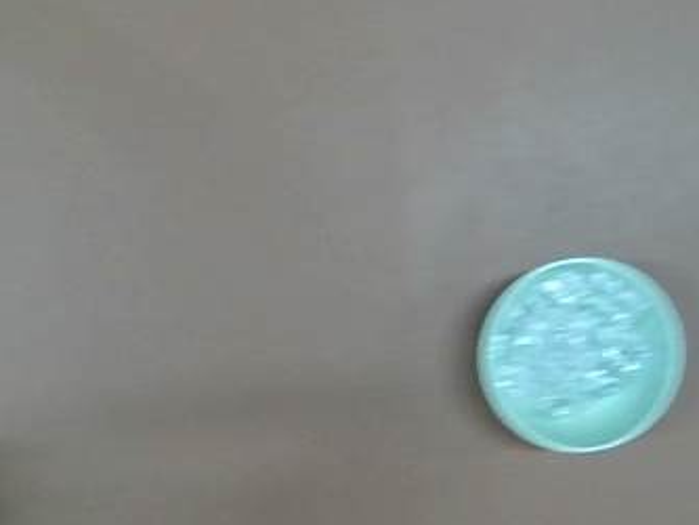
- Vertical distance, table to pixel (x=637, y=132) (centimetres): 0
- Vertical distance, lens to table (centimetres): 61
